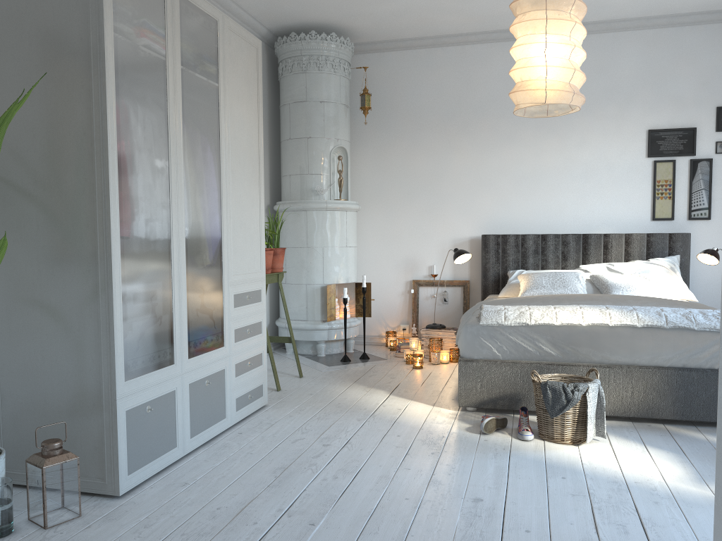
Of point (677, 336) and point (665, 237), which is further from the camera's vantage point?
point (665, 237)

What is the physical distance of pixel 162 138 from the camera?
11.7ft

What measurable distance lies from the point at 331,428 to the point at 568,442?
1.21 metres

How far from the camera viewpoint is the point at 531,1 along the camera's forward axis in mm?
2699

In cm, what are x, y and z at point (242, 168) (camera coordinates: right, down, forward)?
(-65, -63, 346)

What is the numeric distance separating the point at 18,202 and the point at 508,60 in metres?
4.37

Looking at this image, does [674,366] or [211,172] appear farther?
[211,172]

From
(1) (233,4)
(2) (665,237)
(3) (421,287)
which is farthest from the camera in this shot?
(3) (421,287)

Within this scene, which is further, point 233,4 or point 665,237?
point 665,237

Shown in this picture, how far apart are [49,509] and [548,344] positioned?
8.28 feet

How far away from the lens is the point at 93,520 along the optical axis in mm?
2257

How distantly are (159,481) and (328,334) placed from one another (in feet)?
9.25

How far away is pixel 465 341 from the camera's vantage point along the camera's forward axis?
3.61m

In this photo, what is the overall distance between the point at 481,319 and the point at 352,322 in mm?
2048

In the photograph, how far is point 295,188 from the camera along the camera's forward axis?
537cm

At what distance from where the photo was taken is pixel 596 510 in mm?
2320

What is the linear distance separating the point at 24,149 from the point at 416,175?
12.6 ft

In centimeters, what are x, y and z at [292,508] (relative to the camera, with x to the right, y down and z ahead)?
(-26, 85, 235)

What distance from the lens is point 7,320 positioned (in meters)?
2.53

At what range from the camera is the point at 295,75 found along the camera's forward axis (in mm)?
5296

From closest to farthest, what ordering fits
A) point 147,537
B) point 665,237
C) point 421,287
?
1. point 147,537
2. point 665,237
3. point 421,287

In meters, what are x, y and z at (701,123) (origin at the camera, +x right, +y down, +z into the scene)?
(2.81, -1.31, 5.16)

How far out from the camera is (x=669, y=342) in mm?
3297
